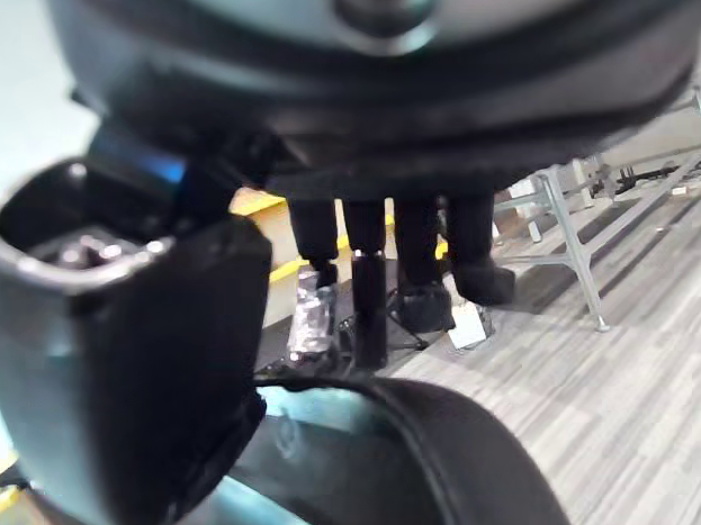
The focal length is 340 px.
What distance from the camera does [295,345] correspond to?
0.107 meters

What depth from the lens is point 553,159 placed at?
2.53 inches

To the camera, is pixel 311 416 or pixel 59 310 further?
pixel 311 416

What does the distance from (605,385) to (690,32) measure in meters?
1.267

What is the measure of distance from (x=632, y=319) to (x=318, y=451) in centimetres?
150.5

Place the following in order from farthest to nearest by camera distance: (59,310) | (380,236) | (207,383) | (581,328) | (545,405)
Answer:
(581,328), (545,405), (380,236), (207,383), (59,310)

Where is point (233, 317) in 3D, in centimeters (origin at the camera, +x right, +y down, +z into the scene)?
(-2.3, 1.1, 6.7)

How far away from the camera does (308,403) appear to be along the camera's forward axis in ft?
0.335

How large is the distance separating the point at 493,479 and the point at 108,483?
7.4 centimetres

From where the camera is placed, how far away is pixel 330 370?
0.101m

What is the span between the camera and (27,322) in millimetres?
47

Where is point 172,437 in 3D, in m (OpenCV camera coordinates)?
(-0.033, 0.033, 0.063)

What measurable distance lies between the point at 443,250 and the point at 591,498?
967 mm

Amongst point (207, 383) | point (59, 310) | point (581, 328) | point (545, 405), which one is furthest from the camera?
point (581, 328)

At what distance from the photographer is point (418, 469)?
0.276 ft

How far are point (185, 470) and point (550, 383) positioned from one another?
1303 mm

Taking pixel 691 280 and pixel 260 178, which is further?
pixel 691 280

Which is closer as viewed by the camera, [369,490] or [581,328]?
[369,490]

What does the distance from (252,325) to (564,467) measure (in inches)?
42.27

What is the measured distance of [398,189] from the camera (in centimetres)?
7.9

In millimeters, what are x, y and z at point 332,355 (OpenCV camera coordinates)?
(-6, 29, 105)

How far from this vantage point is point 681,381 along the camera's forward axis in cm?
89.2

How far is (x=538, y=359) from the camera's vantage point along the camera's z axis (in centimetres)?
124.5
